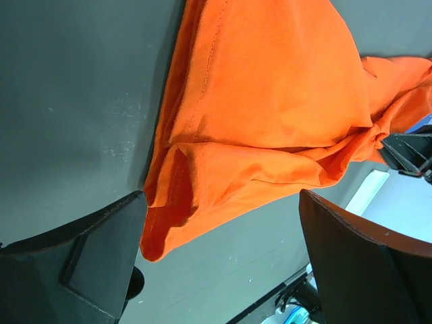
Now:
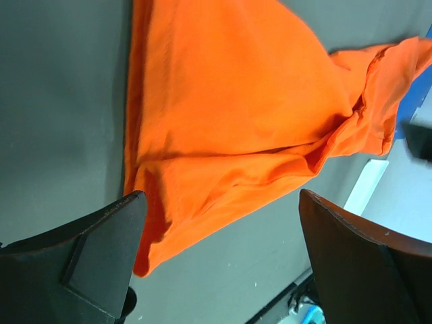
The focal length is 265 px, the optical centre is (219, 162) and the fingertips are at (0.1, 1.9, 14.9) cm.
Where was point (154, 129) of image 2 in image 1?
[191, 110]
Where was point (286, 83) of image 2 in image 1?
[317, 82]
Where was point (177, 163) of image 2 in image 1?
[209, 147]
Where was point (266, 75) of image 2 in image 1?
[300, 71]
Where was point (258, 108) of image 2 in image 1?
[288, 104]
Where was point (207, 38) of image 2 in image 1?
[255, 25]
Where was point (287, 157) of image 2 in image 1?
[303, 159]
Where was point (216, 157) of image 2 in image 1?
[242, 147]
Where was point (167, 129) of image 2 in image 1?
[202, 113]
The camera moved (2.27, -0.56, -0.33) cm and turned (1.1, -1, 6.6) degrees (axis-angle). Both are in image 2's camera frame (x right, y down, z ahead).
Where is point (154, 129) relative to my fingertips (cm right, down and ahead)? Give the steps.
In image 1: (191, 110)
Lens distortion: small
Without the rotation = (191, 110) rotated by (-1.1, 1, -6.6) degrees = (190, 119)
Parallax in x = 190 - 154 = 36 px
Pixels from centre = 190 - 219 = -29 px
Depth = (focal length * move right - pixels from centre * move ahead) / parallax = (265 * 2.27 - (-29) * (-0.33)) / 36 = (601.55 - 9.57) / 36 = 591.98 / 36 = 16.4 cm
Right of the camera = (x - centre x) * depth / focal length = (154 - 219) * 16.4 / 265 = -4.0 cm
Down from the camera = (y - centre y) * depth / focal length = (129 - 162) * 16.4 / 265 = -2.0 cm
Offset = (right, down, depth) - fingertips = (-4.0, -2.0, 16.4) - (0.1, 1.9, 14.9) = (-4.1, -3.9, 1.5) cm
Between the fingers? no
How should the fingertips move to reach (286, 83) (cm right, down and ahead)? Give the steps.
In image 1: (317, 82)
Lens distortion: small
Without the rotation = (317, 82) rotated by (-1.1, 1, -6.6) degrees = (312, 76)
Parallax in x = 312 - 286 = 26 px
Pixels from centre = 312 - 219 = 93 px
Depth = (focal length * move right - pixels from centre * move ahead) / parallax = (265 * 2.27 - 93 * (-0.33)) / 26 = (601.55 - (-30.69)) / 26 = 632.24 / 26 = 24.3 cm
Right of the camera = (x - centre x) * depth / focal length = (286 - 219) * 24.3 / 265 = 6.1 cm
Down from the camera = (y - centre y) * depth / focal length = (83 - 162) * 24.3 / 265 = -7.2 cm
Offset = (right, down, depth) - fingertips = (6.1, -7.2, 24.3) - (0.1, 1.9, 14.9) = (6.0, -9.1, 9.4) cm
Between the fingers? no
